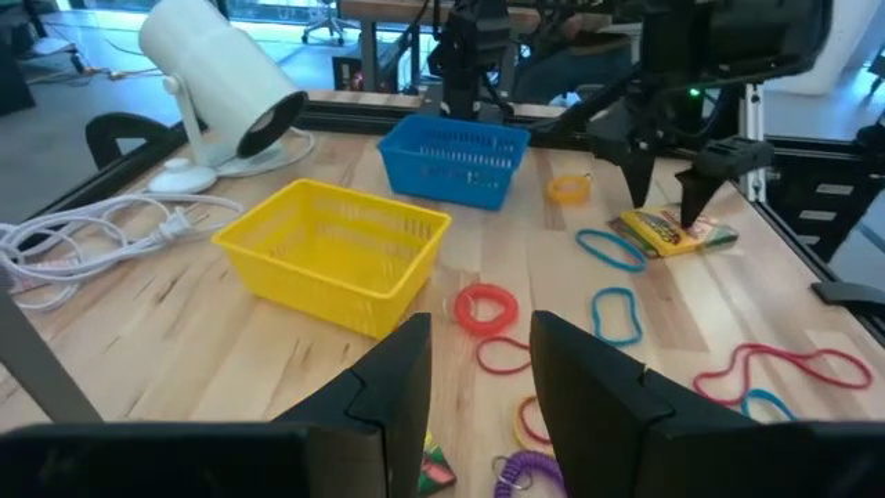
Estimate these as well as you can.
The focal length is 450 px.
Width of the blue bin located at 429,163 please. Answer in a sentence.
Answer: My estimate is 147 millimetres.
From where this photo was taken, how far away is the yellow bin located at 333,246? Tell me briefly.
Answer: Close to 417 millimetres.
For this image, determine the depth of the blue bin located at 429,163. Tell me briefly.
Answer: Estimated at 471 millimetres.
